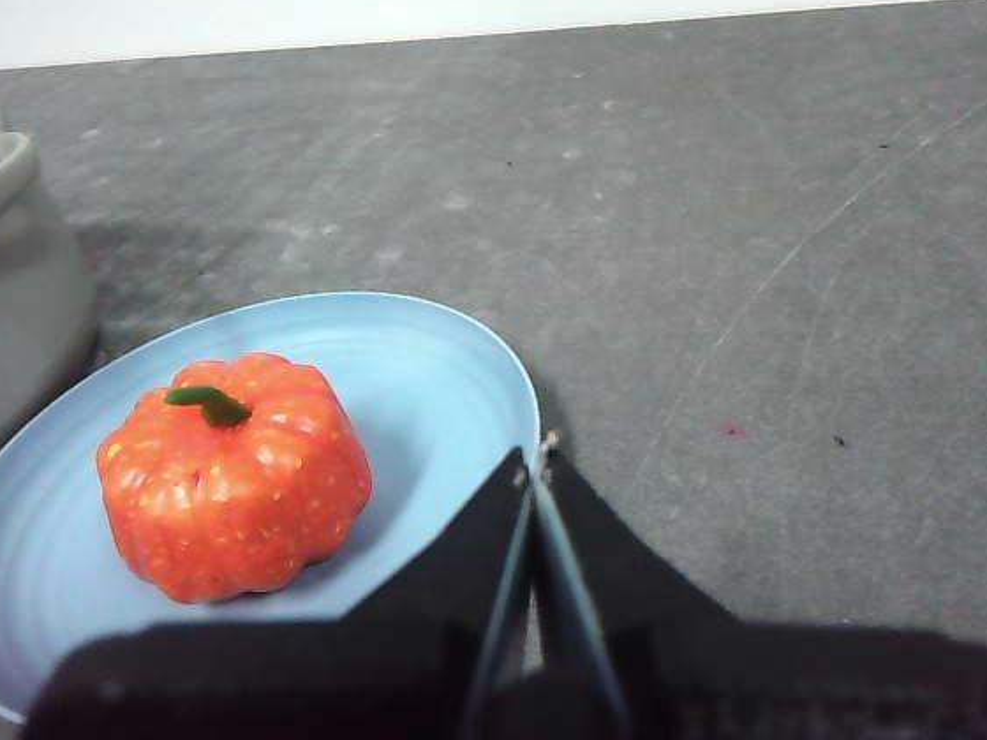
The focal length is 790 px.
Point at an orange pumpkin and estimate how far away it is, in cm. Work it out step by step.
Location: (235, 474)
Edges: (171, 387), (293, 575)
Size in pixels = √((293 - 171)² + (575 - 387)²) = 224 px
Physical size ≈ 6.7 cm
Distance = focal length · physical size / size in pixels = 790 · 6.7 / 224 = 23.6 cm
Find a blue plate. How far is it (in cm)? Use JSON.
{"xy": [439, 397], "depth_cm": 32.0}
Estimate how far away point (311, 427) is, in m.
0.242
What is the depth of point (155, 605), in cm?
25.8
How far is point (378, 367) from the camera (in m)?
0.341
